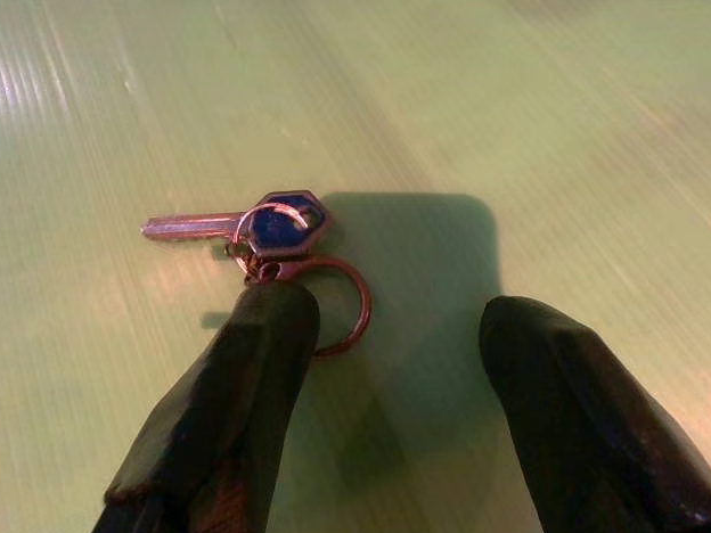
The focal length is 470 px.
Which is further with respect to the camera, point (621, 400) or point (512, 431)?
point (512, 431)

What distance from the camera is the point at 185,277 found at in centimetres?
11.6

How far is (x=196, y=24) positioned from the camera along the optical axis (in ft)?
0.494

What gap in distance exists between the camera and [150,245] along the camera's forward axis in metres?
0.120

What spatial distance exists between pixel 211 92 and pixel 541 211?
0.330 feet

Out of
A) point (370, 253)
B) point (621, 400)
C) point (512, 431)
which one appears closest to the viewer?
point (621, 400)

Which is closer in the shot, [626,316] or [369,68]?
[626,316]

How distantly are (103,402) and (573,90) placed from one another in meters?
0.145

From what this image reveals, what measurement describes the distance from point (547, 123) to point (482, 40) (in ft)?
0.115

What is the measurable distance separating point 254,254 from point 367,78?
64 millimetres

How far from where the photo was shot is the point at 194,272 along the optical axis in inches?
4.59

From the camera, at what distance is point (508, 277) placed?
0.111m

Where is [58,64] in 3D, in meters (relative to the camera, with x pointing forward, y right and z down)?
(0.149, -0.096, -0.066)

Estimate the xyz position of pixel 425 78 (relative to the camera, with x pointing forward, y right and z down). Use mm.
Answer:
(133, 21, -55)

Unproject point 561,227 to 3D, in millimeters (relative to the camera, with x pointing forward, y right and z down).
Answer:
(113, 51, -10)

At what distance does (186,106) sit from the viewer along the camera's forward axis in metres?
0.136

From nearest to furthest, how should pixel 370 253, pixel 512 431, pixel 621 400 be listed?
1. pixel 621 400
2. pixel 512 431
3. pixel 370 253

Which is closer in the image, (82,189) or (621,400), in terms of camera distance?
(621,400)

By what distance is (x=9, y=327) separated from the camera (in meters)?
0.114

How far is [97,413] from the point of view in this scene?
0.104m

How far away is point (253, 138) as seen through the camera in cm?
12.9

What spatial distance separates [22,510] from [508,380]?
106 millimetres

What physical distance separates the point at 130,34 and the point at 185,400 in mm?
138
